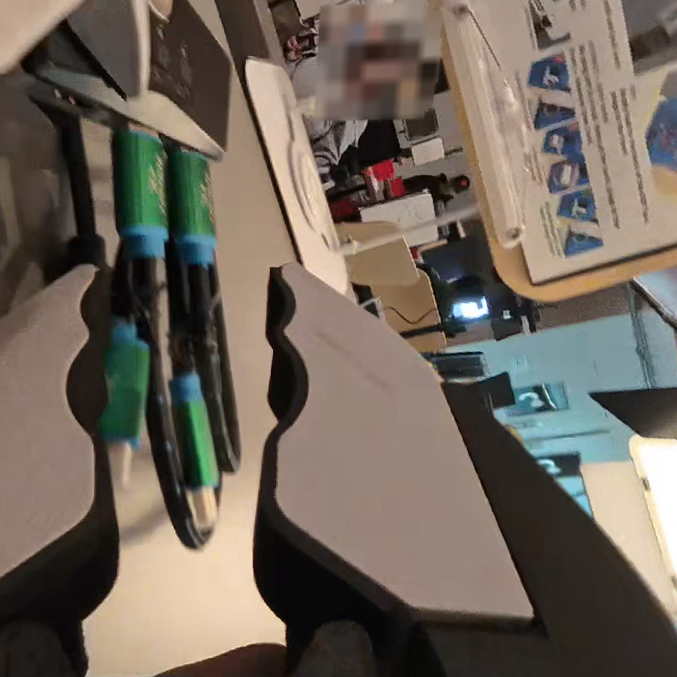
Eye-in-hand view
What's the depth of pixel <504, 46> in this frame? 54.1 centimeters
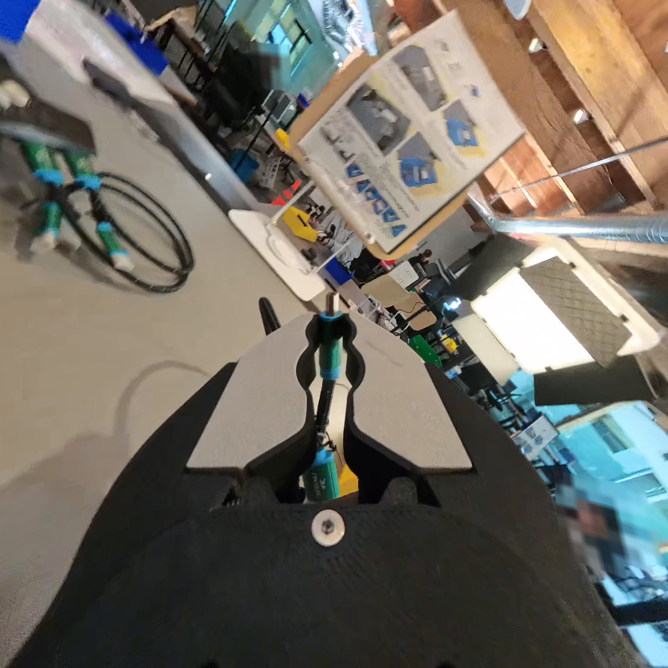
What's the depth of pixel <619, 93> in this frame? 232.4 centimeters
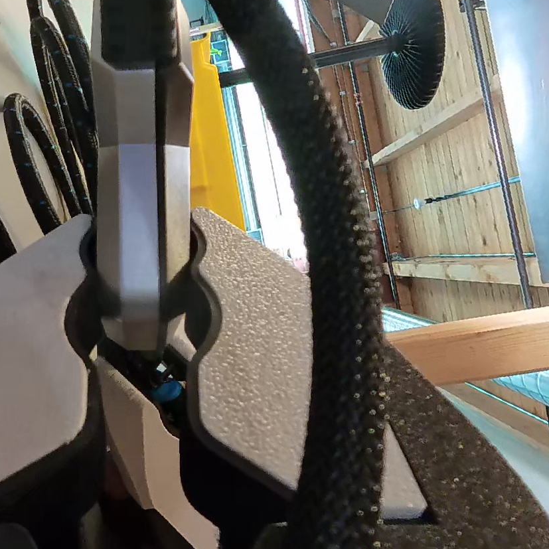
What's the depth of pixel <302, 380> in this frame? 8.4 centimeters
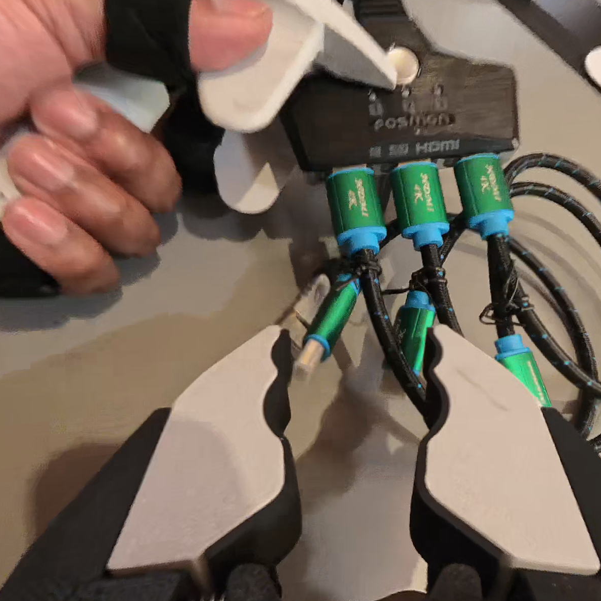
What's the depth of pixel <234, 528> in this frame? 6.4 centimeters
